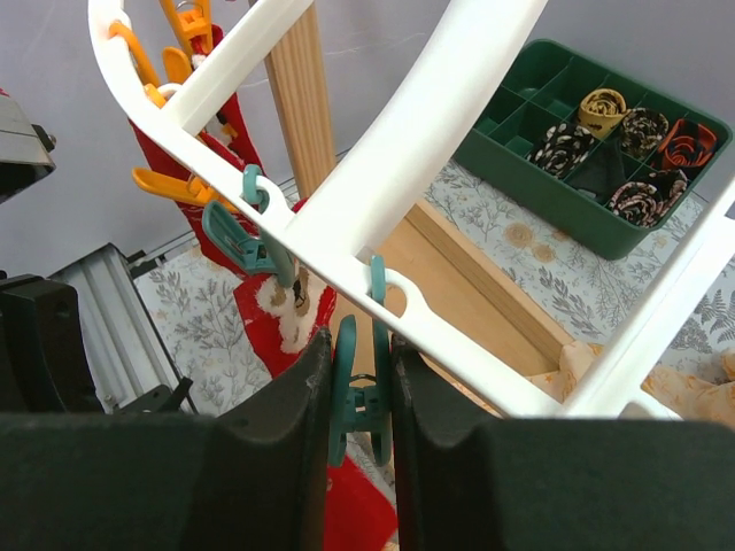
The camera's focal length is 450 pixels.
| camera-to-teal peg at pixel column 358, row 406 distance | 0.126 metres |
| pixel column 641, row 46 observed depth | 0.610 metres |
| proximity winner pixel column 71, row 57 vs pixel column 349, row 51 | pixel column 71, row 57 |
| depth at pixel column 542, row 375 | 0.507 metres |
| depth at pixel column 294, row 431 | 0.074 metres |
| pixel column 412, row 401 depth (from camera) | 0.087 metres |
